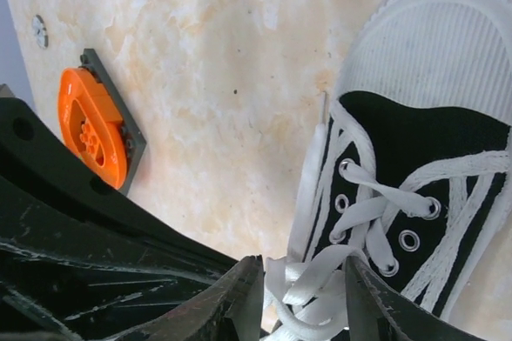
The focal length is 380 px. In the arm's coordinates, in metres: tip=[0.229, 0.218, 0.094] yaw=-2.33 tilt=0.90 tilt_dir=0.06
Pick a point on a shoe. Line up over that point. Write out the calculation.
Shoe: at (427, 145)
Where the gripper would land: (315, 256)
Error right in the picture ≈ 0.032 m
Error up in the picture ≈ 0.047 m
Picture right, in the arm's axes = (cos(yaw), sin(yaw)) = (cos(-2.33), sin(-2.33)) = (-0.688, -0.725)
Picture up, in the arm's axes = (-sin(yaw), cos(yaw)) = (0.725, -0.688)
Move = error right · picture right + error up · picture up = 0.032 · (-0.688, -0.725) + 0.047 · (0.725, -0.688) = (0.012, -0.056) m
New position = tip + move = (0.229, 0.218) + (0.012, -0.056) = (0.241, 0.162) m
Length of the move = √(0.012² + (-0.056)²) = 0.057 m
Lined up before moving (within 0.02 m)? 0.057 ≥ 0.02, so no
